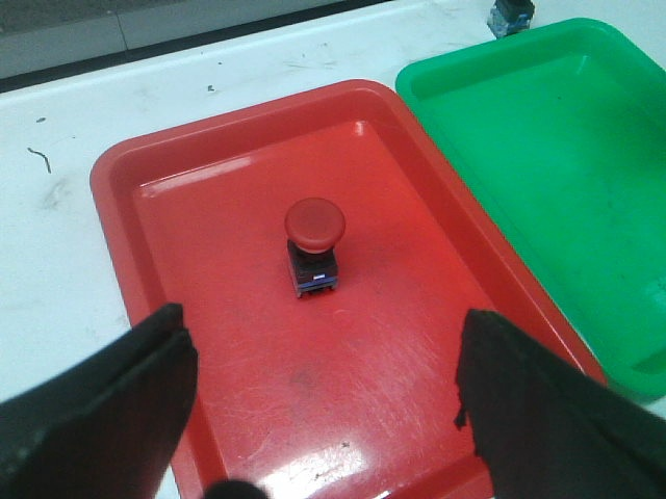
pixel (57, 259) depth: 14.8 inches
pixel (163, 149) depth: 16.0 inches
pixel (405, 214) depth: 16.3 inches
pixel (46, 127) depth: 17.5 inches
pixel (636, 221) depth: 16.8 inches
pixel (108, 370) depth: 3.1 inches
